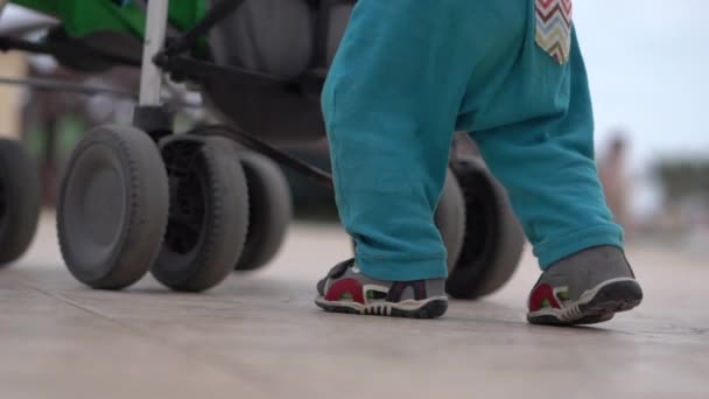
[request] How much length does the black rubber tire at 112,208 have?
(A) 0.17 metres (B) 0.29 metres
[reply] (A)
